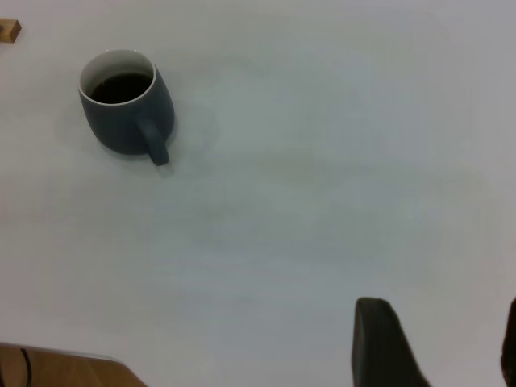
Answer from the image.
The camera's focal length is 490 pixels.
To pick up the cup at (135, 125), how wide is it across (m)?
0.092 metres
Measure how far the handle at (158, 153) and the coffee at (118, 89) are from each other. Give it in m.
0.092 metres
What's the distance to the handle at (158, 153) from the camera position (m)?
0.533 metres
